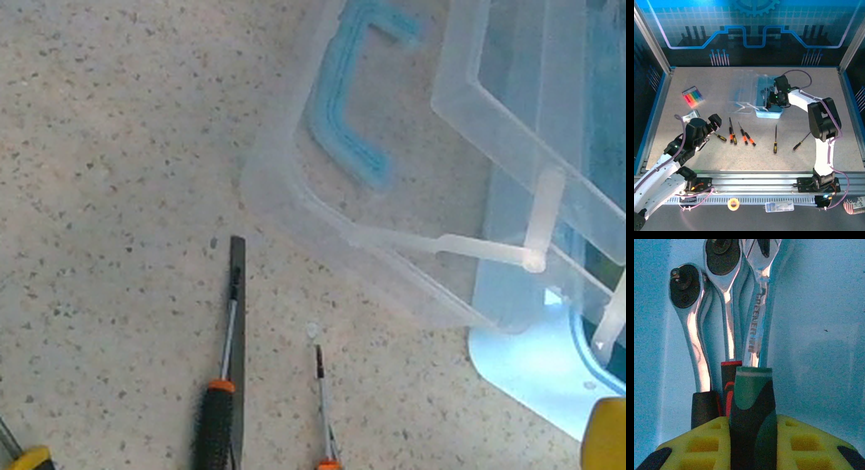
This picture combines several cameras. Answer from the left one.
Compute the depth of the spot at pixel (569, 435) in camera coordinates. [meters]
0.411 meters.
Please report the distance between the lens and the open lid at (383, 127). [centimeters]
38.6 centimeters.
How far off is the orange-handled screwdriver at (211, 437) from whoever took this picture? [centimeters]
25.3 centimeters.
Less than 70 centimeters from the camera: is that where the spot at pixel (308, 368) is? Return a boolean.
True
